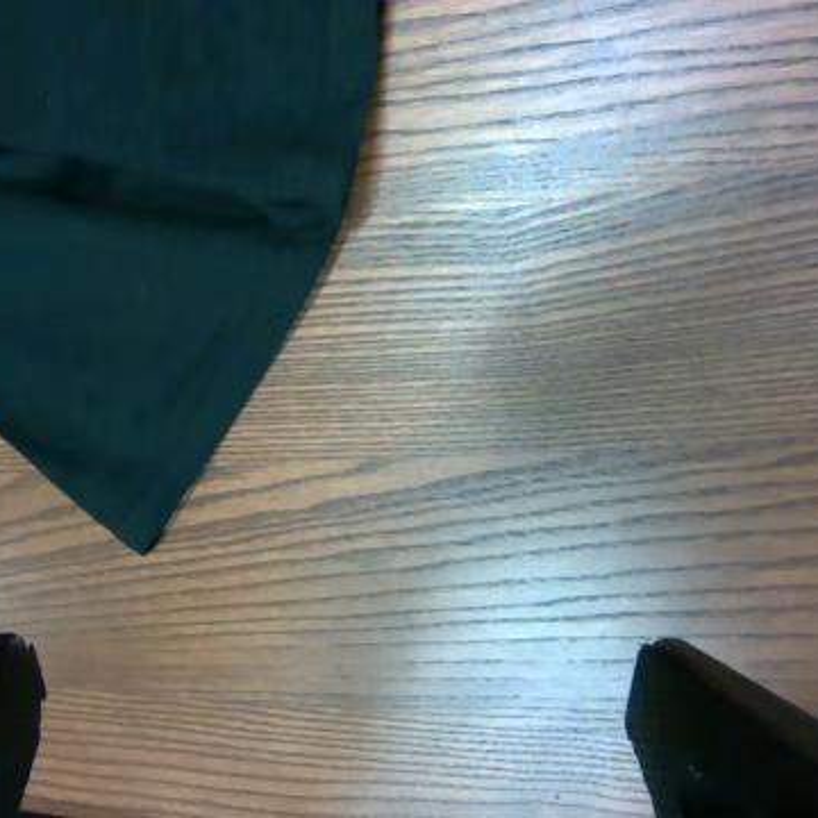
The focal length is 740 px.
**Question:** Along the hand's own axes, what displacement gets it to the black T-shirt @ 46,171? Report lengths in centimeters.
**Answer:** 12.6 centimeters to the left; 3.2 centimeters up; 25.9 centimeters forward.

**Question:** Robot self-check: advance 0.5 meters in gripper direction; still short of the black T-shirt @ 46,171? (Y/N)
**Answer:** N.

